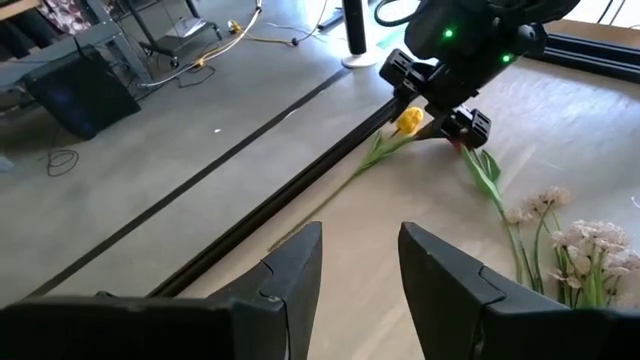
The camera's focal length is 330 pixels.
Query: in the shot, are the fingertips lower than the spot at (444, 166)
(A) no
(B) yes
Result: B
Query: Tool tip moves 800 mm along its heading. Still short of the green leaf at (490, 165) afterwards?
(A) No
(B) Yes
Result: A
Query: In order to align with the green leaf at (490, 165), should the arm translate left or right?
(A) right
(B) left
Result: A
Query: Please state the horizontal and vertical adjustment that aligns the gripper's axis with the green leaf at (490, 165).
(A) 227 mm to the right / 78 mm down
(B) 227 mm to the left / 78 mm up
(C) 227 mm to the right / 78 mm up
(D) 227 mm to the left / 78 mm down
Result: A
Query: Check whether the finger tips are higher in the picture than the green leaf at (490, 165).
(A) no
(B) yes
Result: A
